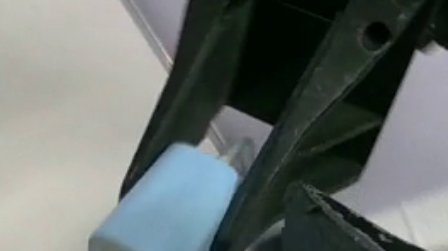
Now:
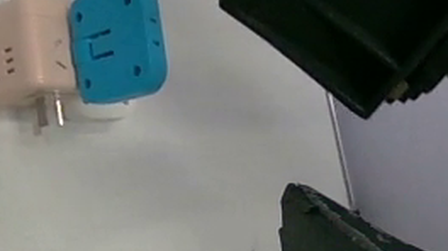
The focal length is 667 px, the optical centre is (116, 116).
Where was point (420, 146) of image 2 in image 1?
hidden
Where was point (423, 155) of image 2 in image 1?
hidden
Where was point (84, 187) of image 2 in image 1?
out of view
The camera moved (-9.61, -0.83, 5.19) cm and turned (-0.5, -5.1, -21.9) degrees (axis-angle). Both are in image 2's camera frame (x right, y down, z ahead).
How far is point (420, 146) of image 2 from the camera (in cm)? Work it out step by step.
Match in image 1: hidden, so can't triangulate
Depth by eye ~ 80.3 cm
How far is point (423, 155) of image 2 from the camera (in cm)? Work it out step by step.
Match in image 1: hidden, so can't triangulate
Depth by eye ~ 80.0 cm
